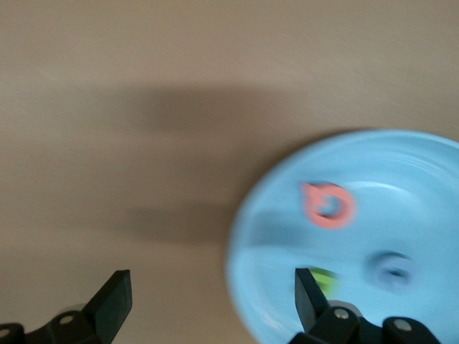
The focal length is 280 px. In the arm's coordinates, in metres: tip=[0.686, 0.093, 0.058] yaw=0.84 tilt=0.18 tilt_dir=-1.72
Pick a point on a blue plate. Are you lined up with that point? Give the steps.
Blue plate: pixel (359, 208)
Spot straight below the gripper: (228, 232)
Offset right in the image ~ 0.097 m
Offset up in the image ~ 0.025 m
Image right, in the arm's axes = (cos(yaw), sin(yaw)) = (cos(0.84), sin(0.84)) = (0.667, 0.745)
Image up, in the arm's axes = (-sin(yaw), cos(yaw)) = (-0.745, 0.667)
Move = offset right * image right + offset up * image up = 0.097 * (0.667, 0.745) + 0.025 * (-0.745, 0.667) = (0.046, 0.089) m
Goal = tip + move = (0.686, 0.093) + (0.046, 0.089) = (0.732, 0.182) m
Length of the move = sqrt(0.046**2 + 0.089**2) = 0.100 m
Lined up (within 0.02 m)? 0.100 >= 0.02, so no
